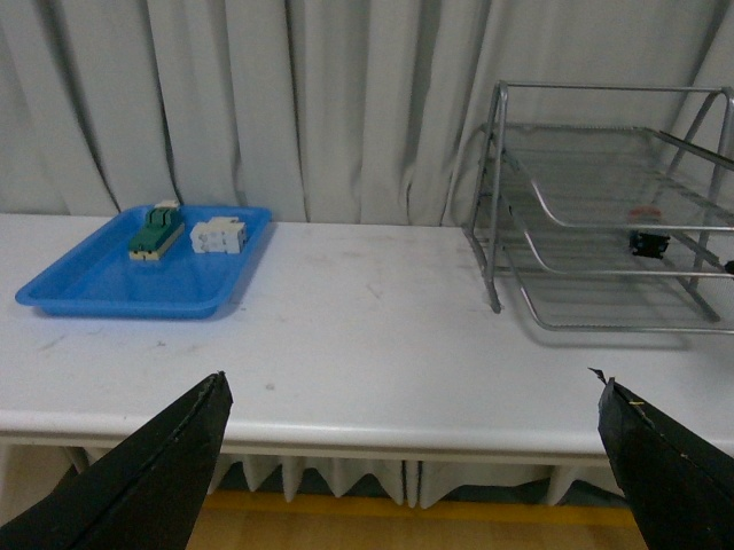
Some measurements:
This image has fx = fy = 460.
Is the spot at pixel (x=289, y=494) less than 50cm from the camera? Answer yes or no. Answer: no
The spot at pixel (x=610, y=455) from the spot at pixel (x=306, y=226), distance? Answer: around 73.2cm
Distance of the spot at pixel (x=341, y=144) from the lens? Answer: around 73.5cm
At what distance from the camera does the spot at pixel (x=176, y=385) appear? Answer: around 46.8cm
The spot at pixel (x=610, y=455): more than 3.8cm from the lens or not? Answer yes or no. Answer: yes
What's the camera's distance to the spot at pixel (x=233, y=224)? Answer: around 71.7cm
